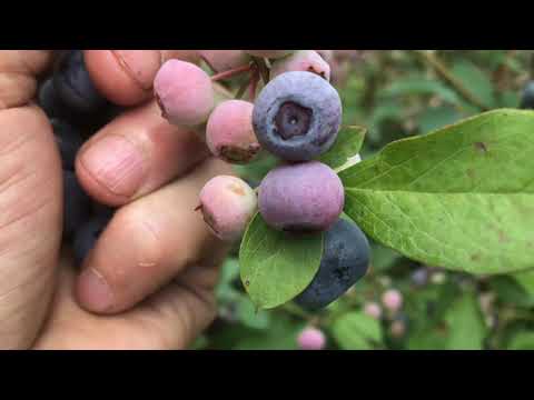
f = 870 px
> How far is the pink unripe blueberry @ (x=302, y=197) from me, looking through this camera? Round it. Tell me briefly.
The depth is 13cm.
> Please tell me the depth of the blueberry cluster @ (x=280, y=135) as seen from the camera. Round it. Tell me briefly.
Its depth is about 13cm.
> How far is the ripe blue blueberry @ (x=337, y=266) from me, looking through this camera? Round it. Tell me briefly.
The ripe blue blueberry @ (x=337, y=266) sits about 15cm away.
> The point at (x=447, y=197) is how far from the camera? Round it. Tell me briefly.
Its depth is about 13cm.
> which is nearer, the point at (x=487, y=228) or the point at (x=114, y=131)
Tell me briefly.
Closer: the point at (x=487, y=228)
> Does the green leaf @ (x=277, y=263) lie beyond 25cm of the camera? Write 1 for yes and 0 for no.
0
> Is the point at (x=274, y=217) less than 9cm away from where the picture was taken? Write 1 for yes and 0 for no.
0
